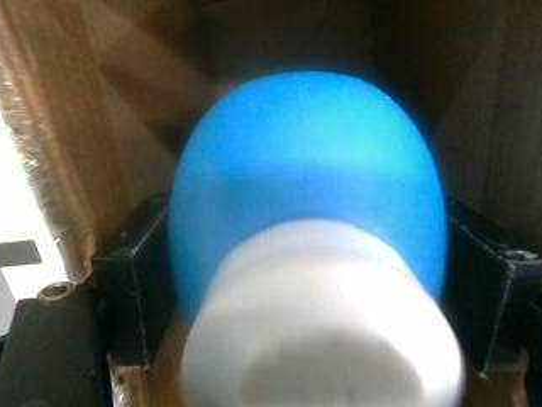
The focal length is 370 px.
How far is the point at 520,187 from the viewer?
3.08 inches

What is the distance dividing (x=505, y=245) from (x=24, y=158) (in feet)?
0.289

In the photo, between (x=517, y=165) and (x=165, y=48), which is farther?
(x=165, y=48)

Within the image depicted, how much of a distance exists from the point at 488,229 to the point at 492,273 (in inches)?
0.43

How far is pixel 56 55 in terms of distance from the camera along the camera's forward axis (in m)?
0.069

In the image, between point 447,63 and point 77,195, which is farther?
point 447,63

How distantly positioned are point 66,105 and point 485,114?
0.094 m

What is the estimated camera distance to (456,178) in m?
0.104

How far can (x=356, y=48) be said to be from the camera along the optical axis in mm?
197

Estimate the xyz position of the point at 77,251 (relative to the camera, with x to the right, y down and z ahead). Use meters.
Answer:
(-0.035, 0.009, 0.065)

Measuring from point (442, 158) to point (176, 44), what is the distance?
0.356 ft

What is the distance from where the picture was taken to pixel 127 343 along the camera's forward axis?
0.223 feet

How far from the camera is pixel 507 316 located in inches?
2.58

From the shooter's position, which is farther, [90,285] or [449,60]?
[449,60]

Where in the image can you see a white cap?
(320, 309)

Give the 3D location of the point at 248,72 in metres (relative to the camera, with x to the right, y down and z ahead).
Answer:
(-0.013, -0.073, 0.205)

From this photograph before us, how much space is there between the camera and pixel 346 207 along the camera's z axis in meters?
0.064

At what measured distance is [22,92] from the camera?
60mm
